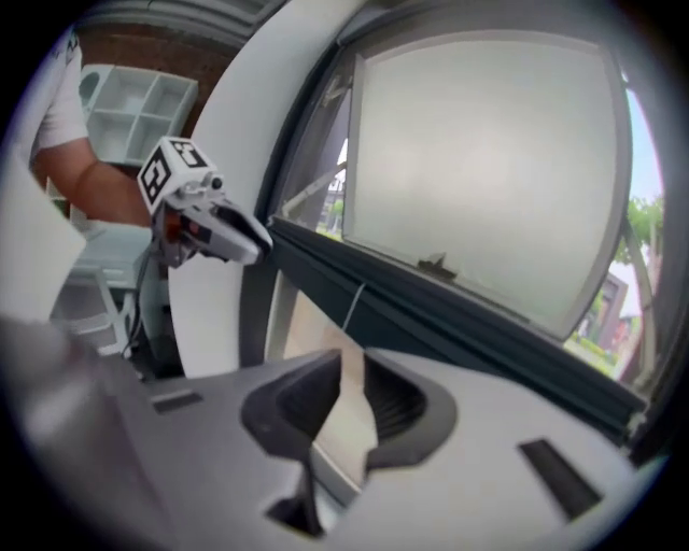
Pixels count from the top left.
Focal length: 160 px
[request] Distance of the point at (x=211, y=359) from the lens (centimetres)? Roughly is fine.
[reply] ~52 cm
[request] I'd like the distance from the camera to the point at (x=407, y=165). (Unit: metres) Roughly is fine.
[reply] ~0.43 m
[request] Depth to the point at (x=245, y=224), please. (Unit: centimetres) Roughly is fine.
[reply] ~20 cm
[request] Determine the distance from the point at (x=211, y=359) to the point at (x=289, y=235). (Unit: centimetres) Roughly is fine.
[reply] ~67 cm
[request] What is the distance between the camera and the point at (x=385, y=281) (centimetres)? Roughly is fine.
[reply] ~19 cm
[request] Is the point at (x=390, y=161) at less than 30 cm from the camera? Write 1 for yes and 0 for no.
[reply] 0
